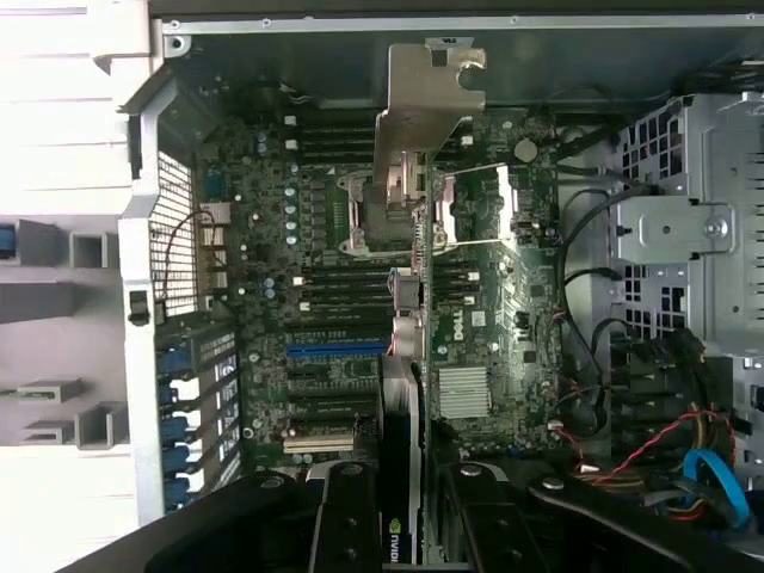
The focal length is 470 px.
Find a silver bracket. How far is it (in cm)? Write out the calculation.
Pixel: (661, 229)
Edges: (615, 229), (733, 229)
Size in pixels = 733 - 615 = 118 px
Actual size ≈ 8.6 cm
Distance from the camera = focal length × actual size / size in pixels = 470 × 8.6 / 118 = 34.3 cm
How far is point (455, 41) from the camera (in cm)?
28.6
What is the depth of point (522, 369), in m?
0.417
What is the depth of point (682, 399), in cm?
34.1
